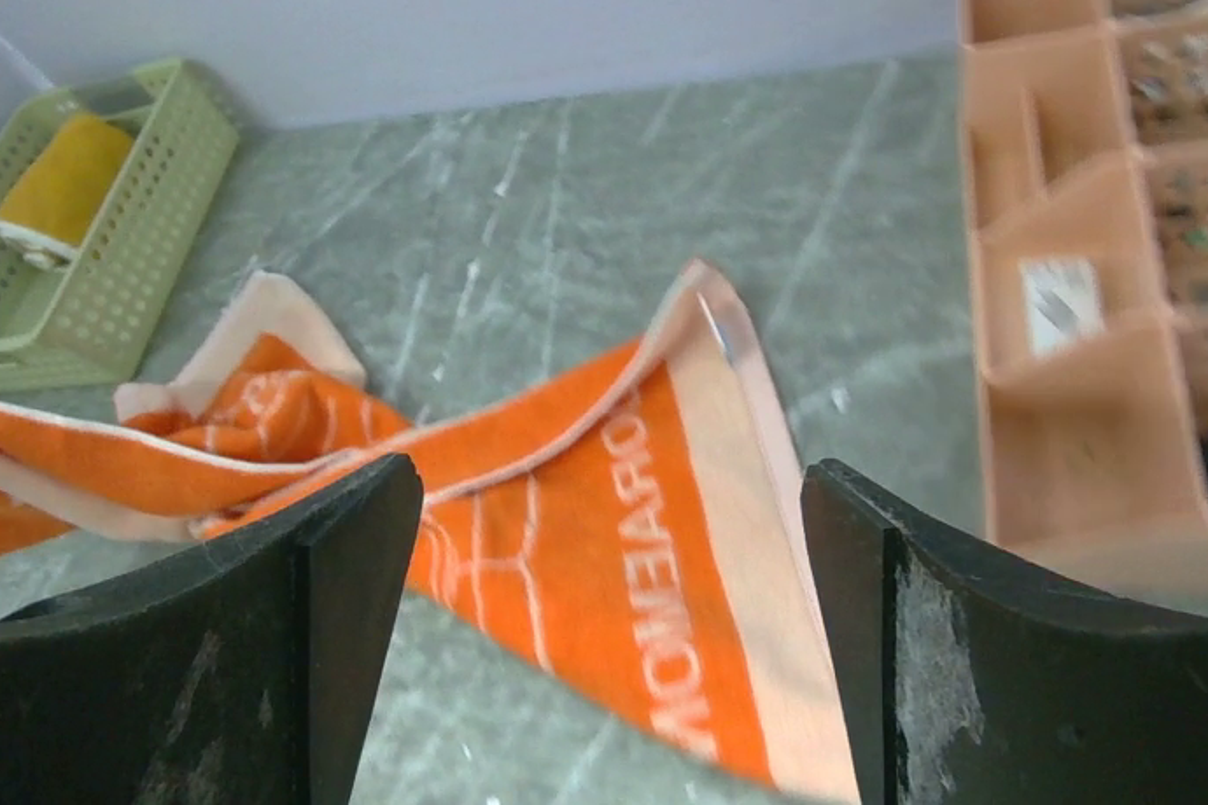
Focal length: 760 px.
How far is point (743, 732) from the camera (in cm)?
33.4
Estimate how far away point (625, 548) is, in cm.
39.1
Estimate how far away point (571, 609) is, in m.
0.367
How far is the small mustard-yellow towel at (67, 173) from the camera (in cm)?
68.1
